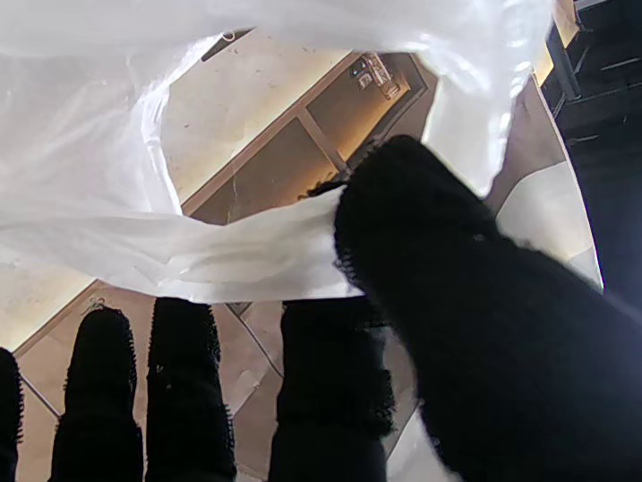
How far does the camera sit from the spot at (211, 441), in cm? 11.1 cm
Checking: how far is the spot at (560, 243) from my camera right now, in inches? 54.5 in
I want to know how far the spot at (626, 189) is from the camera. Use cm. 329.3 cm
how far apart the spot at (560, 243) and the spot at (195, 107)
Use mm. 1066 mm
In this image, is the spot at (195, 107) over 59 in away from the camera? no
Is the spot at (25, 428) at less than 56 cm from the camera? yes
